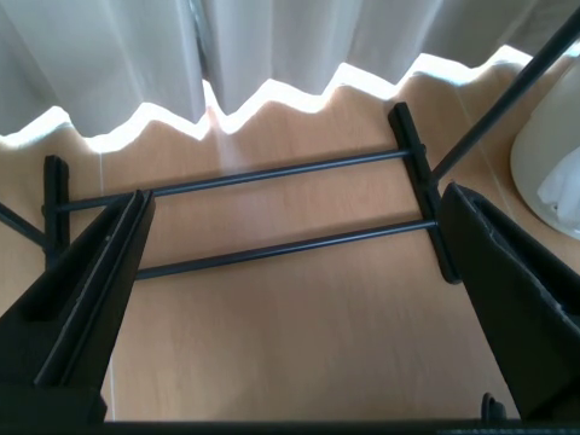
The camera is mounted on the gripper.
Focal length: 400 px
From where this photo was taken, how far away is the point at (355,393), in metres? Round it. 0.69 metres
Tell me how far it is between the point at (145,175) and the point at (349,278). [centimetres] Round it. 47 centimetres
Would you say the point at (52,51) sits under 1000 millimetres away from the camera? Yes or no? Yes
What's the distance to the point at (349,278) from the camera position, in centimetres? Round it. 76 centimetres
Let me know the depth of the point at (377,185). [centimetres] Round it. 84 centimetres
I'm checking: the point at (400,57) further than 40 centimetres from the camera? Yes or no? Yes
